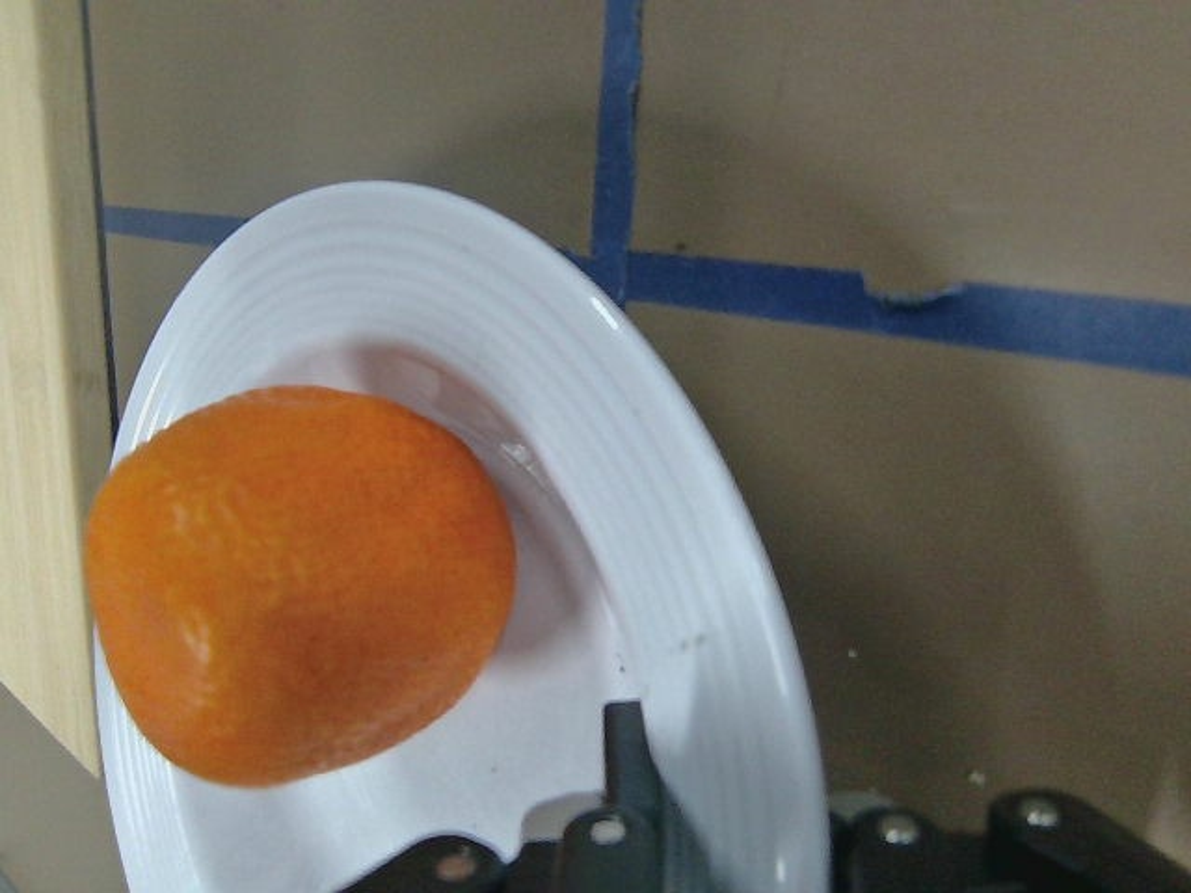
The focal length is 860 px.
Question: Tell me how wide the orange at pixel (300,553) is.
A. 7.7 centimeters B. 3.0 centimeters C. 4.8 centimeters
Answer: A.

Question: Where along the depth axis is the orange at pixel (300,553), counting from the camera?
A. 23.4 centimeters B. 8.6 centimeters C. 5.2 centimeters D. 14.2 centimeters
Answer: D.

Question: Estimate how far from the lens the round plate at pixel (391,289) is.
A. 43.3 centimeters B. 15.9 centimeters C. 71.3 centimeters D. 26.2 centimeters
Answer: B.

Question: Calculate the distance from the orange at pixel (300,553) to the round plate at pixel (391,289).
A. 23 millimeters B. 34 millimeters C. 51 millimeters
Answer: C.

